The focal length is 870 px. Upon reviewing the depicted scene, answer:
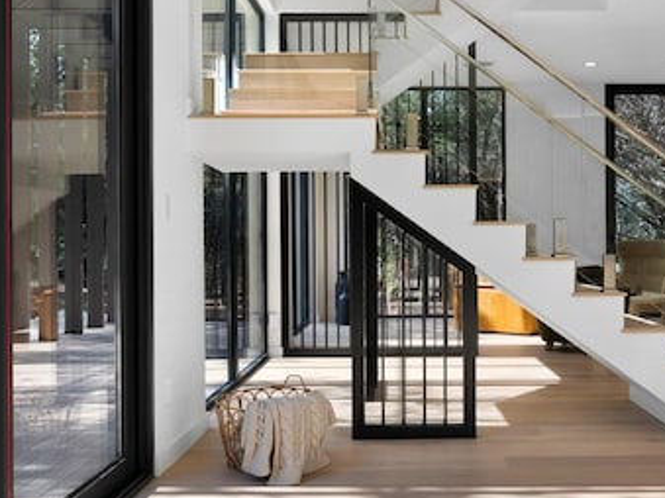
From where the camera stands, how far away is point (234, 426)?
4526mm

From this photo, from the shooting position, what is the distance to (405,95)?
5517mm

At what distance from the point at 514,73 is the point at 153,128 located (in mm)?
2502

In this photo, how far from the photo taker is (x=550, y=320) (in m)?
5.21

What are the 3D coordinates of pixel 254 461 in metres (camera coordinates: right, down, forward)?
(-0.38, 1.05, 4.40)

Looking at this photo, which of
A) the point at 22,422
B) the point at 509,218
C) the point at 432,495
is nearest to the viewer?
the point at 22,422

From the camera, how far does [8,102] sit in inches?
111

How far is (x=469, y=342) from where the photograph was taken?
519 centimetres

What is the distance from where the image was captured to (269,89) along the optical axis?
218 inches

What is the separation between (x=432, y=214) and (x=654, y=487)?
199cm

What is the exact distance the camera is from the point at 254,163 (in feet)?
18.5

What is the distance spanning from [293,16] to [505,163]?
4296mm

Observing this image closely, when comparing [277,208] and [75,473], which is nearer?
[75,473]

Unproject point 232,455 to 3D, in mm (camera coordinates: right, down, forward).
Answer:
(-501, 1055, 4565)

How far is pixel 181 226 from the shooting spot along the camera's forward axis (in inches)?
195

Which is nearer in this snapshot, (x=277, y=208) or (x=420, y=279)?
(x=420, y=279)

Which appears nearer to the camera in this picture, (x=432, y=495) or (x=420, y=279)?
(x=432, y=495)

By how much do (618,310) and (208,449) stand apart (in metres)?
2.53

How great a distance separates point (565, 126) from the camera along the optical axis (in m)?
5.72

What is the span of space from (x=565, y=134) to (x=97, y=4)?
3.12m

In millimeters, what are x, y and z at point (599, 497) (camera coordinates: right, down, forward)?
(1216, 1135, 3883)

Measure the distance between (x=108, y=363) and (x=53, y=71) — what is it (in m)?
1.34

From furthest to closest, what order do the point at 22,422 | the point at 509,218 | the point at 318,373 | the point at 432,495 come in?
the point at 318,373, the point at 509,218, the point at 432,495, the point at 22,422
